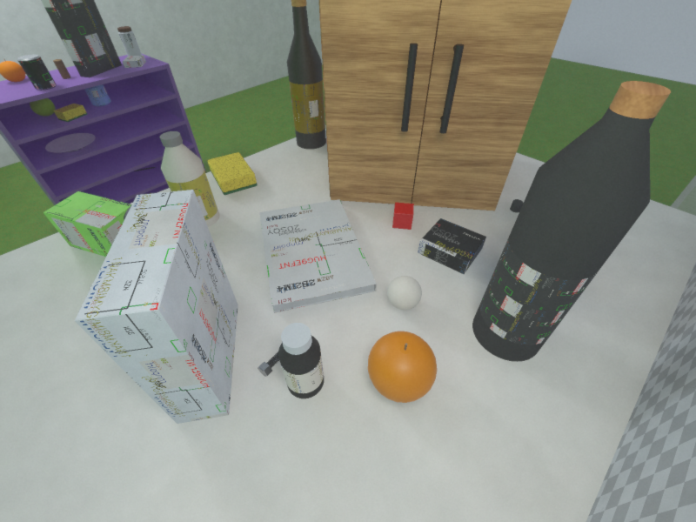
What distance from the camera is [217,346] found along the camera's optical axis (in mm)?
371

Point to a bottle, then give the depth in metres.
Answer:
(305, 83), 0.735 metres

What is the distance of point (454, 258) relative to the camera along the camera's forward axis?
0.528m

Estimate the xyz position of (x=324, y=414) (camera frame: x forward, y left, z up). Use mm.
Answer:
(384, 26, -175)

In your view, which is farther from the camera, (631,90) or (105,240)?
(105,240)

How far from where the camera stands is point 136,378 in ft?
0.992

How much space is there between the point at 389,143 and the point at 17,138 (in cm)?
160.0

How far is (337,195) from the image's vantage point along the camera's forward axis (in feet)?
2.202

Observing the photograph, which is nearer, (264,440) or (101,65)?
(264,440)

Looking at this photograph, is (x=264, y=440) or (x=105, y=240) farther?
(x=105, y=240)

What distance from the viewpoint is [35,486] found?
337mm

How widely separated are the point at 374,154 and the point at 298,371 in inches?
15.98

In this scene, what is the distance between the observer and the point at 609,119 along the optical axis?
25.4 centimetres

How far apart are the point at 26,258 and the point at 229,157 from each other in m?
0.403

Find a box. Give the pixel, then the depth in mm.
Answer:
(451, 245), 542 mm

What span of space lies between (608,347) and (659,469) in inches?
8.35

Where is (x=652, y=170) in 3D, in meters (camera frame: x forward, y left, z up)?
(2.153, -1.948, 0.575)

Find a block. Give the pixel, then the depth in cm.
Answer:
(403, 216), 59.7 cm

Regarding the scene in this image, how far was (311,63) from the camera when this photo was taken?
2.339ft

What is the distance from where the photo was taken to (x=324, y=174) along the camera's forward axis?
75.7 centimetres
